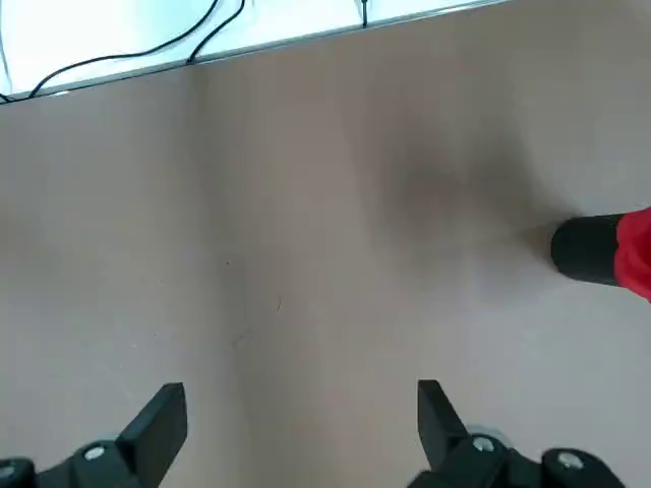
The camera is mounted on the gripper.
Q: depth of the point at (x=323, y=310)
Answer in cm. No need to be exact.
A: About 59 centimetres
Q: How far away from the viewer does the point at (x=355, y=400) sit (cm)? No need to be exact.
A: About 59 centimetres
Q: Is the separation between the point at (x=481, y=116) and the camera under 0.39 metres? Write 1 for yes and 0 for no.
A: 0
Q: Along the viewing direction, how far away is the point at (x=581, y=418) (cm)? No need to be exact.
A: About 59 centimetres
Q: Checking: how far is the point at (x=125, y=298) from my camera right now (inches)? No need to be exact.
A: About 23 inches
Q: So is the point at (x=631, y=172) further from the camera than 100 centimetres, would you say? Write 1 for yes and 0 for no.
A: 0
